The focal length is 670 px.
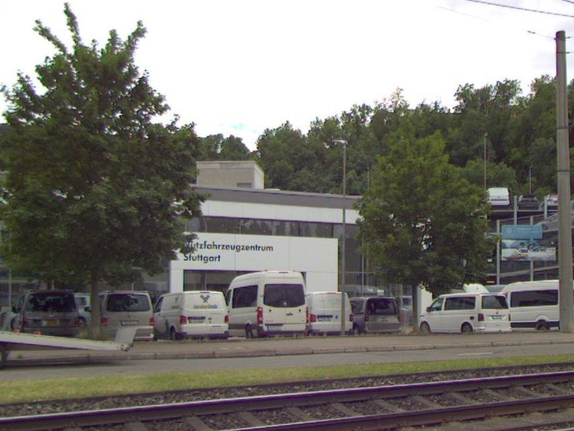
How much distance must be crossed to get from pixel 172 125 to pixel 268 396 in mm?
12719

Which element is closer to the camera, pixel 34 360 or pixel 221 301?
pixel 34 360

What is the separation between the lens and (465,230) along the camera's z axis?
24.3 metres

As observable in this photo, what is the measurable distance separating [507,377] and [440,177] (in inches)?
559

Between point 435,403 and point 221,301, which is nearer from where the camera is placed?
point 435,403

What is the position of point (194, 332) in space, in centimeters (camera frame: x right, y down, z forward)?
(-321, 392, 2305)

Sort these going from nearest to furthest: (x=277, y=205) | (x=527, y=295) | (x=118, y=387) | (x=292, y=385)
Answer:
(x=118, y=387), (x=292, y=385), (x=527, y=295), (x=277, y=205)

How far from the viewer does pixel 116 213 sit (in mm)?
19098

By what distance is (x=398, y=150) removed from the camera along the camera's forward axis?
24300mm

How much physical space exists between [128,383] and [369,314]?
1833 centimetres

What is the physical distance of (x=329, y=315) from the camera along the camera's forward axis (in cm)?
2523

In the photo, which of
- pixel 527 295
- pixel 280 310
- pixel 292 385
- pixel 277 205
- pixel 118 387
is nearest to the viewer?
pixel 118 387

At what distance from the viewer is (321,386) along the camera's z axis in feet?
29.9

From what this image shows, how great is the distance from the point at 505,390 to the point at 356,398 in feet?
7.83

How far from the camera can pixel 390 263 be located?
23.3 meters

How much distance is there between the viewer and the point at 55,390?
27.0ft

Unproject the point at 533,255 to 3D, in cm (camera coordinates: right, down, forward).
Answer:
(1881, 293, 5032)

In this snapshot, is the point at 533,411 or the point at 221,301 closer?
the point at 533,411

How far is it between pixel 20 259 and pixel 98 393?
1127 cm

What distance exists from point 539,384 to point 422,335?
1109 cm

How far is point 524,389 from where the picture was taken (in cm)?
958

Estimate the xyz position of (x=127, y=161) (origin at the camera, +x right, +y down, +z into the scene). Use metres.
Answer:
(-4.62, -1.48, 19.74)

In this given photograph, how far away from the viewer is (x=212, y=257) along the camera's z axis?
34.2 metres
